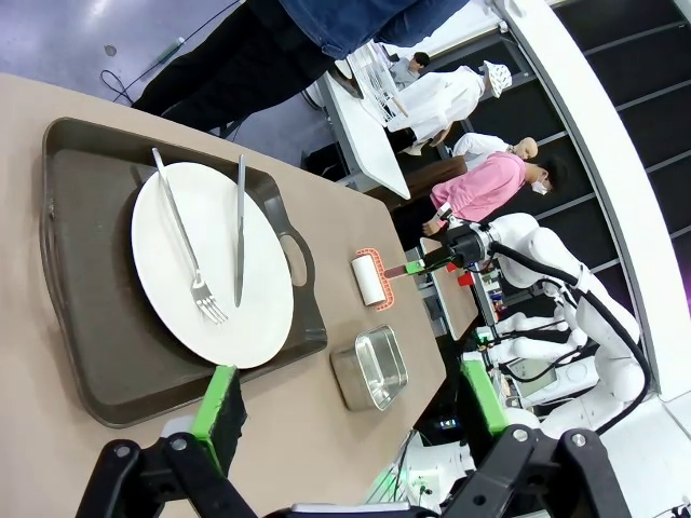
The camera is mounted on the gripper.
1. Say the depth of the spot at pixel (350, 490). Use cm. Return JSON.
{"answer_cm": 51.6}
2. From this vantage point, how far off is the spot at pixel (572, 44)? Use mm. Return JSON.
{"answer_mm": 3675}
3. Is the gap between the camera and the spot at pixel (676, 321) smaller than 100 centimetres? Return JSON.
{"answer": false}
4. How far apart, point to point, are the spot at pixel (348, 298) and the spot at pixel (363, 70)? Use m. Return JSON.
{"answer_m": 1.297}
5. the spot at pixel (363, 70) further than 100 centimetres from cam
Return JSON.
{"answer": true}
